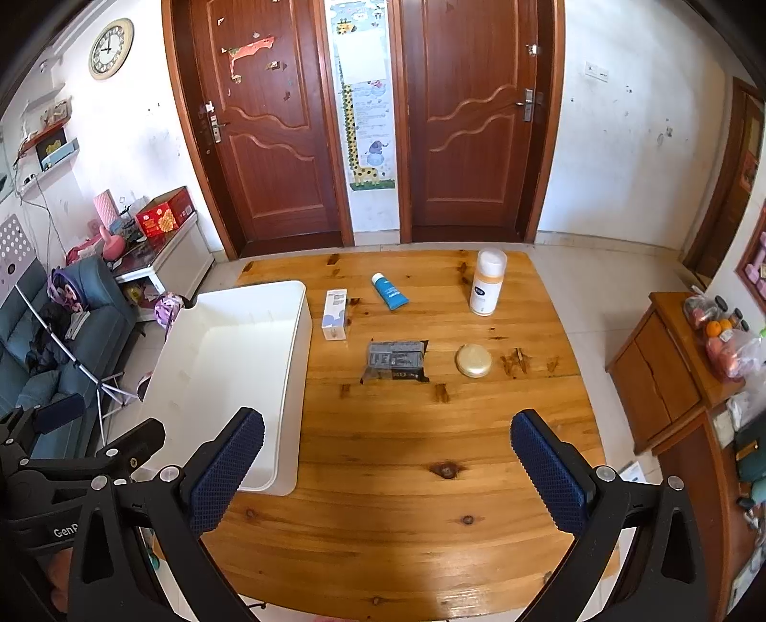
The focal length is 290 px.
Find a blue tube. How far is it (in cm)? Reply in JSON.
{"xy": [390, 291], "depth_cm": 51.3}
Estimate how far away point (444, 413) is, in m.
0.38
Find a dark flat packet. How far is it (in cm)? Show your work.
Position in the image: (395, 361)
Edges: (366, 361), (423, 361)
Size in the image = 423 - 366 = 57 px
Actual size ≈ 7.8 cm
Distance from the camera = focal length × actual size / size in the image = 290 × 7.8 / 57 = 39.7 cm
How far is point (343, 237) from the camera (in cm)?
175.2
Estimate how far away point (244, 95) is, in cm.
115.8
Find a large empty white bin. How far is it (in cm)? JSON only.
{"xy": [292, 383], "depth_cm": 35.2}
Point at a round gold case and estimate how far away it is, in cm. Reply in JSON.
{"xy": [473, 360], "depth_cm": 41.1}
